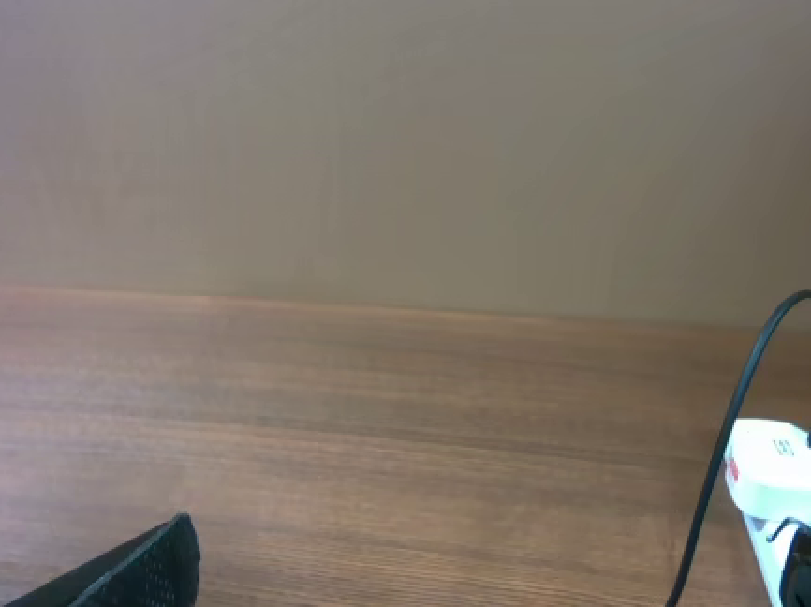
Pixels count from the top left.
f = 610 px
Operator: Are my finger tips less than 62 cm off from the socket seen at 804,476? True or false?
Robot: true
